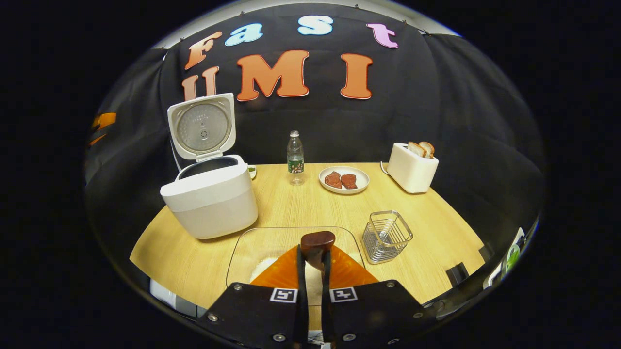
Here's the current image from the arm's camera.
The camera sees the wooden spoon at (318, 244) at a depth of 113 mm.
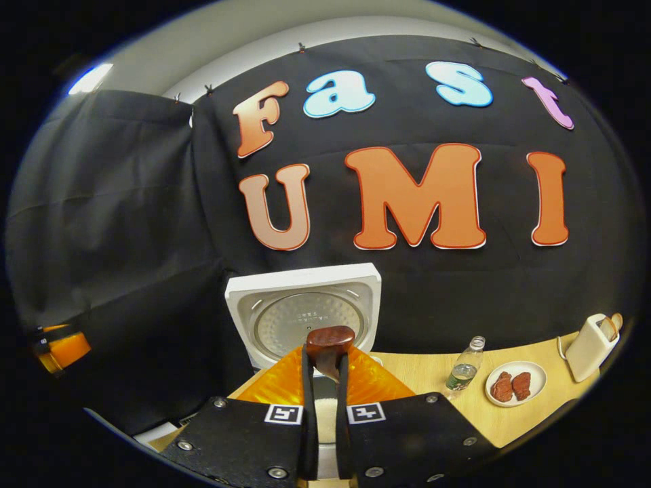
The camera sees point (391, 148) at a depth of 516 mm.
